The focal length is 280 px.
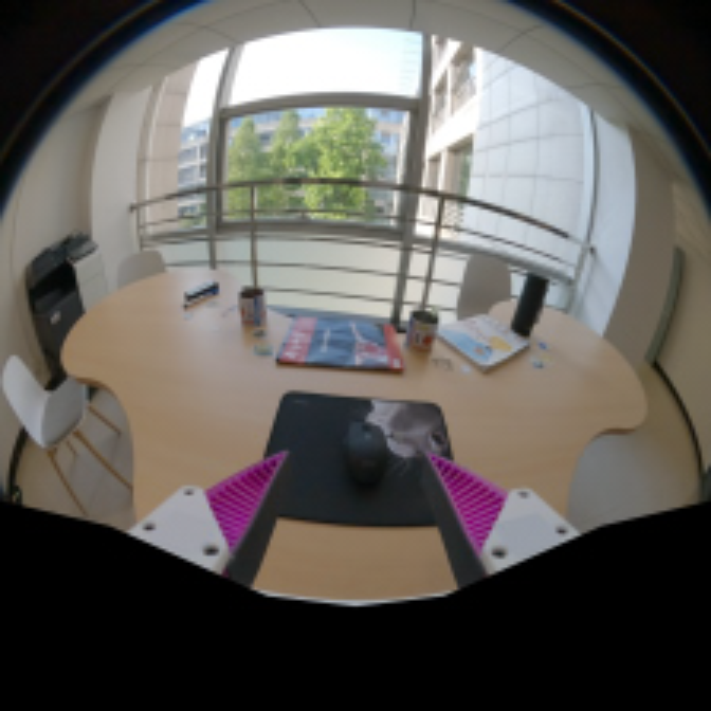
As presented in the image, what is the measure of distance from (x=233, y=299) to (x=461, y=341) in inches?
27.95

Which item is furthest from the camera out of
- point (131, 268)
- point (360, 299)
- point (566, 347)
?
point (360, 299)

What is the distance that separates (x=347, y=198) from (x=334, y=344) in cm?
150.0

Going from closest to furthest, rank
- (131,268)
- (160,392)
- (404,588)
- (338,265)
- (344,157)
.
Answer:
(404,588) → (160,392) → (131,268) → (344,157) → (338,265)

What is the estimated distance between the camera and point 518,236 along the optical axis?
1879 millimetres

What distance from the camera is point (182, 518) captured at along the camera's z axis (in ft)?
0.231

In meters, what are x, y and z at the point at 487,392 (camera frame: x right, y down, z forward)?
(0.289, 0.082, 0.561)

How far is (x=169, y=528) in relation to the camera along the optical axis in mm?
63

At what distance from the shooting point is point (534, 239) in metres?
1.908

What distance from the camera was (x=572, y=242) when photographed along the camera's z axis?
5.489 ft

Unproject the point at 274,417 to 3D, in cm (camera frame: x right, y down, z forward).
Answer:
(-14.2, 10.9, 46.2)

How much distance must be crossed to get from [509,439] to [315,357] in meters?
0.437

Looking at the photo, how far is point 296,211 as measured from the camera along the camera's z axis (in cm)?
176.2

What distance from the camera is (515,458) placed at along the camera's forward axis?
0.413 meters

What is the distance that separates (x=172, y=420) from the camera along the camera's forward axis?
418 millimetres

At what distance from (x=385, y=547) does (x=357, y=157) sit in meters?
2.041

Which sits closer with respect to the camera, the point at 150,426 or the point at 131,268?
the point at 150,426

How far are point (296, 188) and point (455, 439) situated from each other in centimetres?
189.9

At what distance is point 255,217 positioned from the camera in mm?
1818

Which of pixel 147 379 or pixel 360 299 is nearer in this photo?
pixel 147 379

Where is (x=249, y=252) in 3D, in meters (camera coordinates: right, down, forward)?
(-0.832, -0.797, 1.953)

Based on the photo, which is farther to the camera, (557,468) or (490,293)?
(490,293)

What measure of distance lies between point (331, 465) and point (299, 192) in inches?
74.11
